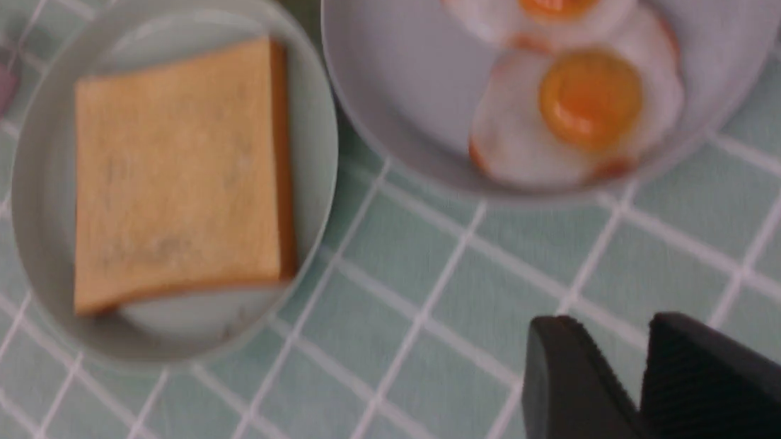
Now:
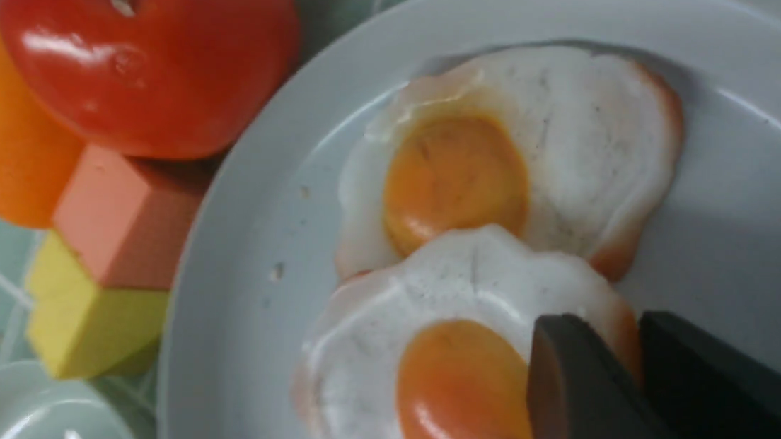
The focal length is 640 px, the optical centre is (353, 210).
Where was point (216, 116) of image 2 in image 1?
out of view
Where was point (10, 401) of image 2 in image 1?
[132, 26]
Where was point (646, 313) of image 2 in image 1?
on the gripper
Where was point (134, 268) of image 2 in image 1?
out of view
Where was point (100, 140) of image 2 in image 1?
out of view
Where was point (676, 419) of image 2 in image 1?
on the gripper
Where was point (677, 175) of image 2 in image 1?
out of view
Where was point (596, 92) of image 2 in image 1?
out of view
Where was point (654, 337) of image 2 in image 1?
on the gripper
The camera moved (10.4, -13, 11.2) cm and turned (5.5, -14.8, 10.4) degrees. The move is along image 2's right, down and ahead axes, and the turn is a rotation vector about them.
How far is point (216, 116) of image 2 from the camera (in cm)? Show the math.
Match in image 1: out of view, so can't triangulate
Depth by eye ≈ 17.9 cm
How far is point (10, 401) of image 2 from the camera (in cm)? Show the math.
Match in image 1: (132, 26)
Lens distortion: small
Corrected for the turn = (132, 26) rotated by (-5.5, 14.8, -10.4) degrees = (286, 124)
Disparity in y = 124 − 401 = -277 px
Pixels from centre = 124 − 210 = -86 px
Depth = (focal length × move down − pixels from centre × move ahead) / disparity = (640 × (-13) − (-86) × 11.2) / (-277) = (-8320 − (-963.2)) / (-277) = -7356.8 / (-277) = 26.6 cm
